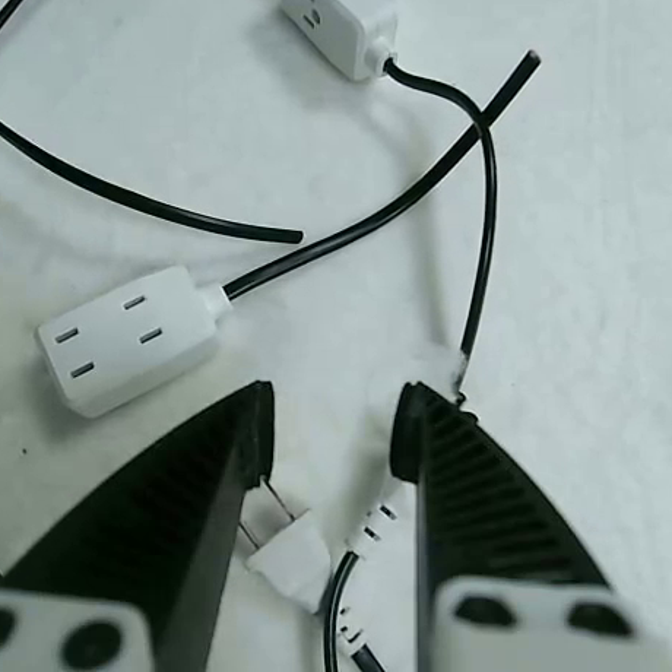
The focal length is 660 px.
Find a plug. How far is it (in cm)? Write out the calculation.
Location: (289, 560)
Edge pixels: (267, 580), (313, 514)
Apparent span = sqrt((313 - 267)^2 + (580 - 514)^2) = 80 px
Actual span: about 2.1 cm
Distance = focal length * actual span / apparent span = 660 * 2.1 / 80 = 17.3 cm
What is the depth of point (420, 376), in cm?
20.7
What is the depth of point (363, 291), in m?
0.217
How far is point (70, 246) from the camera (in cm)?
22.4
